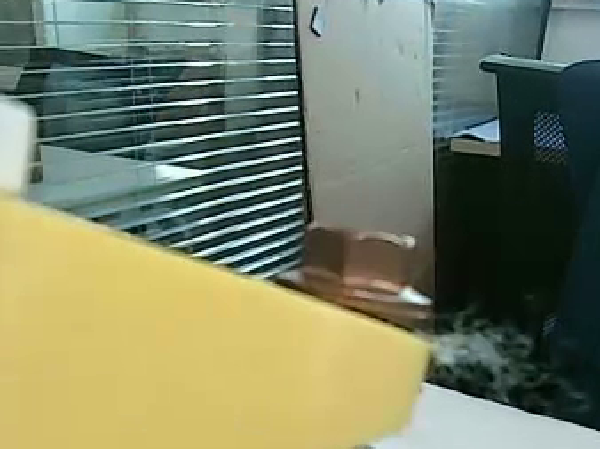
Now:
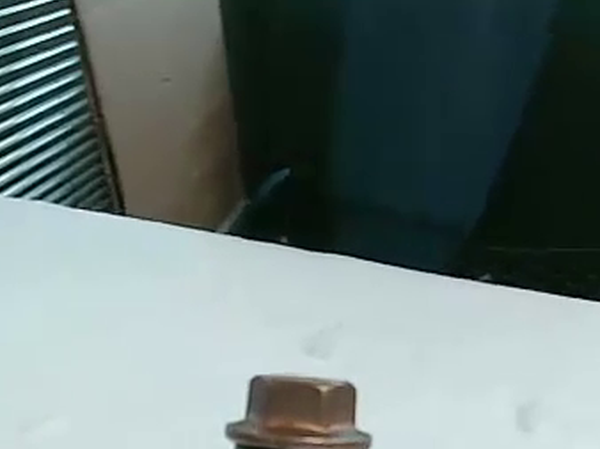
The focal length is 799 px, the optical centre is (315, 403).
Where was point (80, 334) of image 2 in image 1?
out of view
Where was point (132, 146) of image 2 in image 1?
hidden
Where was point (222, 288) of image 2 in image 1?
[438, 437]
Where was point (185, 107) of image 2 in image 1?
hidden
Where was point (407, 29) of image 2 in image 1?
out of view
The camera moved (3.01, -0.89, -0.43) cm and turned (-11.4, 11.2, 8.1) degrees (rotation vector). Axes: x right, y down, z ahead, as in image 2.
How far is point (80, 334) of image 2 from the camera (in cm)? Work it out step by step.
In image 1: out of view, so can't triangulate
Depth ≈ 42.5 cm
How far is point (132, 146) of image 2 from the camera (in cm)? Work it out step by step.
In image 1: hidden, so can't triangulate
Depth ≈ 156.2 cm
